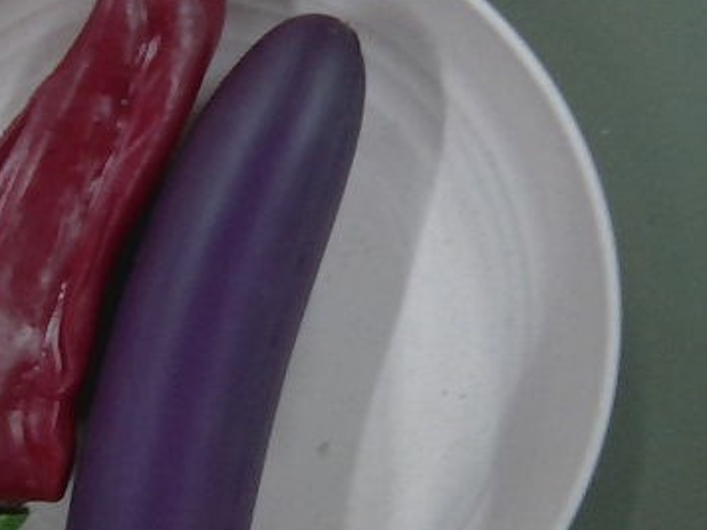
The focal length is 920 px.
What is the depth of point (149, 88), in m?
0.202
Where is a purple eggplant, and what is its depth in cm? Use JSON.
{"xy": [221, 276], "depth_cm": 19.2}
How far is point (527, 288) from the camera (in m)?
0.218
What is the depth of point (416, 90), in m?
0.221
